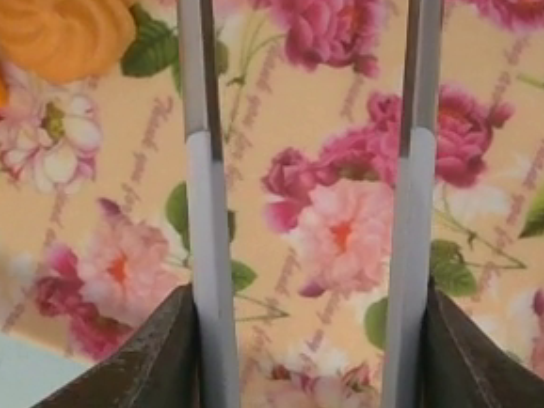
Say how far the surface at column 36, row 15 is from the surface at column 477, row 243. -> ~128 mm
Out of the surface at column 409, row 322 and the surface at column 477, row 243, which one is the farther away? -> the surface at column 477, row 243
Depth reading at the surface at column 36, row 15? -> ~206 mm
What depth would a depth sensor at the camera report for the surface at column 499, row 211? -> ~213 mm
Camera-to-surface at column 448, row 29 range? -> ~202 mm
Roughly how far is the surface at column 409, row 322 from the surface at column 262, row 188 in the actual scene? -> ~101 mm
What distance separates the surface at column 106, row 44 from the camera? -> ~209 mm
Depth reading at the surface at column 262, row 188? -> ~221 mm
